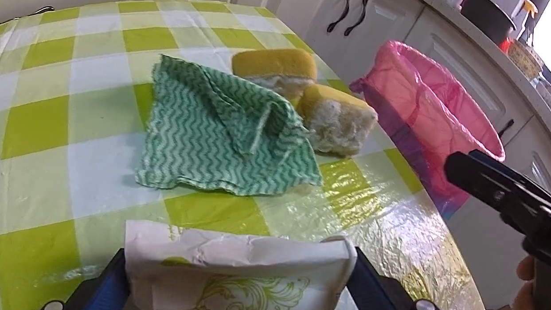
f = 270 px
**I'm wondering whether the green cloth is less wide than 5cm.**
no

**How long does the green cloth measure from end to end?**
11.5cm

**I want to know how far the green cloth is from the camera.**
19.3cm

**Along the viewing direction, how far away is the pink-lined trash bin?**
23.6cm

